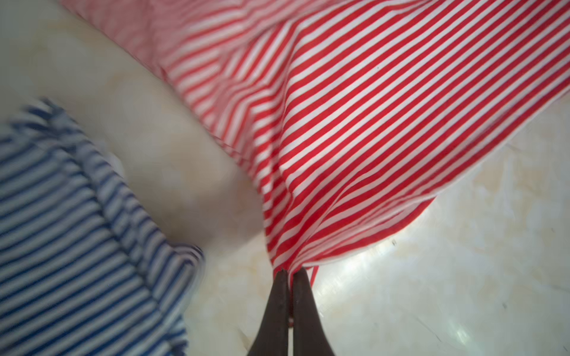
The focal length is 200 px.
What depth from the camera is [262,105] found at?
0.15m

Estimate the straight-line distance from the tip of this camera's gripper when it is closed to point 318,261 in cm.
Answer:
6.2

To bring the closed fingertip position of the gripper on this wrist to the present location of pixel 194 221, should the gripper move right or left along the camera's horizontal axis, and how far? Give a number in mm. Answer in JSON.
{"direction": "left", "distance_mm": 73}

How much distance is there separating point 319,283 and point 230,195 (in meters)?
0.10

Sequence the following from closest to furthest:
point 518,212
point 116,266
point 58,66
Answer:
point 116,266 → point 58,66 → point 518,212

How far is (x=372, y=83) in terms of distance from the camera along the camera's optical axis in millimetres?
166

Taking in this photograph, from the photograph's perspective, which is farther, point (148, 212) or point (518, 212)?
point (518, 212)

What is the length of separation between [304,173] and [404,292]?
13.6 cm

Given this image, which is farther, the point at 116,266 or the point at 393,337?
the point at 393,337

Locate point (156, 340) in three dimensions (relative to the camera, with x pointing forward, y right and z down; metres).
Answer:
(0.136, -0.088, 0.107)

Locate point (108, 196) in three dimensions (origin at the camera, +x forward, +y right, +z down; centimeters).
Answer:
(13.8, -12.3, 1.5)

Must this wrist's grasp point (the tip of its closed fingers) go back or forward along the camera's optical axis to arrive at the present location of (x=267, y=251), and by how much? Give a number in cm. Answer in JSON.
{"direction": "forward", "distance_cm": 6.9}

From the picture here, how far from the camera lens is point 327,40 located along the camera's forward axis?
16.1 centimetres

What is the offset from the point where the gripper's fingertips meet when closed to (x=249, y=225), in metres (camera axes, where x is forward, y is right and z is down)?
(0.071, -0.029, -0.011)

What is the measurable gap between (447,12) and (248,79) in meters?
0.19

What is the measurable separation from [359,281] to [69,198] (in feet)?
0.74

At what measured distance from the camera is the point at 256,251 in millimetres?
164

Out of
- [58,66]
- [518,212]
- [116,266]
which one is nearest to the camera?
[116,266]

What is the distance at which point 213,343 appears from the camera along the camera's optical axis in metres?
0.15

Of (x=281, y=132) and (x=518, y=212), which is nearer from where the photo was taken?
(x=281, y=132)

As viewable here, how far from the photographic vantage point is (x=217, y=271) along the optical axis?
0.16 metres

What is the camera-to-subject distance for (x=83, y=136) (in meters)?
0.14

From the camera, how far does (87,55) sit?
15.9 centimetres

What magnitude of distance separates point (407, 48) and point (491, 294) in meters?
0.23

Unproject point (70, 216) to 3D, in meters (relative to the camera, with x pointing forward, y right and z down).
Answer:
(0.133, -0.145, 0.028)

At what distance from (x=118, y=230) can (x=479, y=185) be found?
0.31 metres

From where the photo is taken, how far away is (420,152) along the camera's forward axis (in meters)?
0.17
